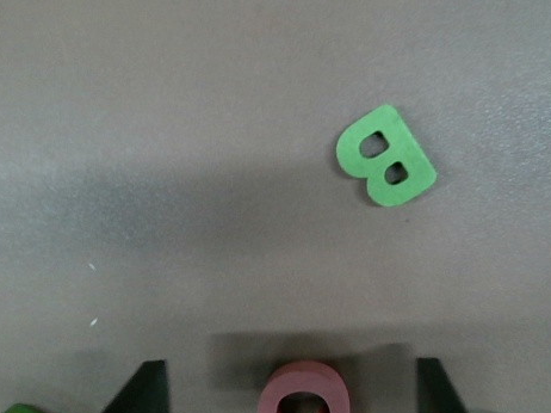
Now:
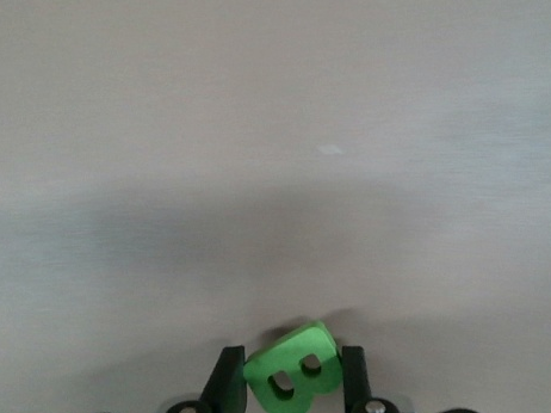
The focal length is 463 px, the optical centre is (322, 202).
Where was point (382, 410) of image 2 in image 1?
on the gripper
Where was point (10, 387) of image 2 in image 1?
[123, 217]
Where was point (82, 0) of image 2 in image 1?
out of view
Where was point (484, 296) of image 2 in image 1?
out of view
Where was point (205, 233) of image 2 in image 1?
[343, 54]
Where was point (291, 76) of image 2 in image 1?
out of view
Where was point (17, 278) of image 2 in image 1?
[134, 100]
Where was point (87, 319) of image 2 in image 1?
[208, 146]
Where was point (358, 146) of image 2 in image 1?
out of view
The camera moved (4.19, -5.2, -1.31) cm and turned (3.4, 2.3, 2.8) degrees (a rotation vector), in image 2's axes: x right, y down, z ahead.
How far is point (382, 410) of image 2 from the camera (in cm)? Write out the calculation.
In image 1: it moves with the camera, so can't triangulate
Depth by eye ~ 11.4 cm
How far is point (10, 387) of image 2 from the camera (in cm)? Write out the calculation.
In image 1: (123, 217)
Lens distortion: small
With the camera's turn undone = (123, 217) rotated by (-3.4, -2.3, -2.8) degrees = (101, 256)
Disparity in y = 256 - 387 = -131 px
Pixels from centre = 256 - 202 = 54 px
Depth = (focal length * move down - pixels from centre * move ahead) / disparity = (463 * (-5.2) - 54 * (-1.31)) / (-131) = (-2407.6 - (-70.74)) / (-131) = -2336.86 / (-131) = 17.8 cm
